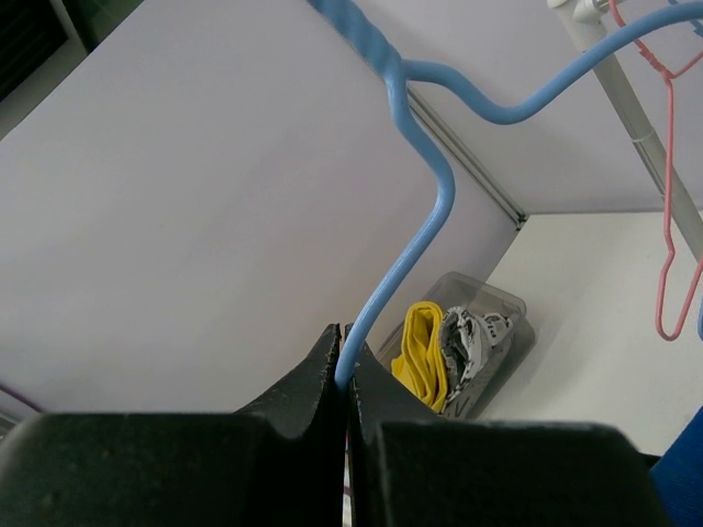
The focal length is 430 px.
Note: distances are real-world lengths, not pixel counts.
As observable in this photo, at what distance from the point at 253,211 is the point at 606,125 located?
67.6 cm

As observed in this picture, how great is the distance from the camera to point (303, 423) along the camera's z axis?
0.222 feet

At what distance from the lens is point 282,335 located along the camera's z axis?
0.947 metres

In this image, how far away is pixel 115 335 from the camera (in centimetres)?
82.5

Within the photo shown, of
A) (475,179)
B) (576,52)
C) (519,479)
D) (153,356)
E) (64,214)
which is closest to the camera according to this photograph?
(519,479)

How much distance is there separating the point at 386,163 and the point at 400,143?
6.0 cm

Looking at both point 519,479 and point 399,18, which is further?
point 399,18

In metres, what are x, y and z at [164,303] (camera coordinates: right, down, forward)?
(-0.371, 0.072, 0.850)

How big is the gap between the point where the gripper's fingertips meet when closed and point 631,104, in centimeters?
42.0

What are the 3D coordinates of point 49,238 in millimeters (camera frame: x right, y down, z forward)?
(-545, -51, 770)

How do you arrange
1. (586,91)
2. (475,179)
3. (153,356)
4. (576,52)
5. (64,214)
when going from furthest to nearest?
(475,179) > (153,356) > (64,214) > (586,91) > (576,52)

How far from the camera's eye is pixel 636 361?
0.641m

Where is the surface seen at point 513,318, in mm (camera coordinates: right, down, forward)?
(295, 94, 780)

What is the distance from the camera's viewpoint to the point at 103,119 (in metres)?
0.782

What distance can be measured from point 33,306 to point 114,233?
7.52 inches

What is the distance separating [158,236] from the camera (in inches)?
32.89

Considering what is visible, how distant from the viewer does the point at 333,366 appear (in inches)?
4.14

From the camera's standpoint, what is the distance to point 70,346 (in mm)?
798

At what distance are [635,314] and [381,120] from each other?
64.0 centimetres

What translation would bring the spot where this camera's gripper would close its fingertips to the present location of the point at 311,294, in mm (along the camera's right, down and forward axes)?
(-85, 41, 813)

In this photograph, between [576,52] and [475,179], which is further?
[475,179]

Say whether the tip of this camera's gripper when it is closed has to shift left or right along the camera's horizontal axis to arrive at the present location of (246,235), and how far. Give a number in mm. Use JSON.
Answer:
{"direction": "left", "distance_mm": 214}

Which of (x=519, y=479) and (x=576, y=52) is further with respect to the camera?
(x=576, y=52)

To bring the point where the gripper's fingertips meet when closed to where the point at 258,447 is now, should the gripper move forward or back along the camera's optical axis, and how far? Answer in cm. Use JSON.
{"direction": "back", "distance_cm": 11.7}

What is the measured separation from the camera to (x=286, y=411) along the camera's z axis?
0.247 feet

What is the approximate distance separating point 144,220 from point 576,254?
0.863 metres

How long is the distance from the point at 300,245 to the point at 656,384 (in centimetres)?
67.5
